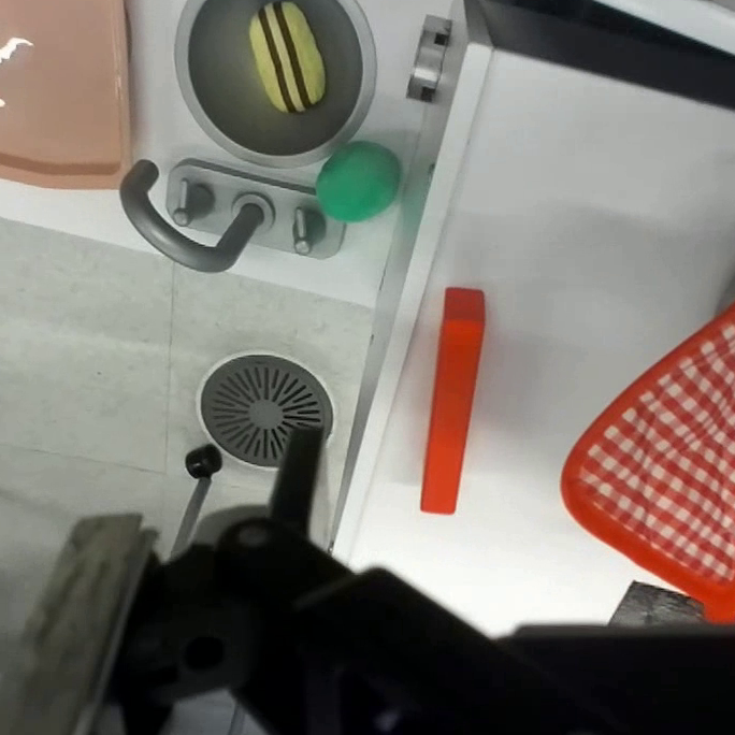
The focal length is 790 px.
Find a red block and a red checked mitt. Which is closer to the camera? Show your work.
Red block: pixel (454, 403), depth ≈ 30.3 cm
Red checked mitt: pixel (714, 414), depth ≈ 24.2 cm
Compare the depths: 24.2 < 30.3
Closer: red checked mitt
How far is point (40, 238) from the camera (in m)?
1.250
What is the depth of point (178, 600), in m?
0.110
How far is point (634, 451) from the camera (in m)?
0.234
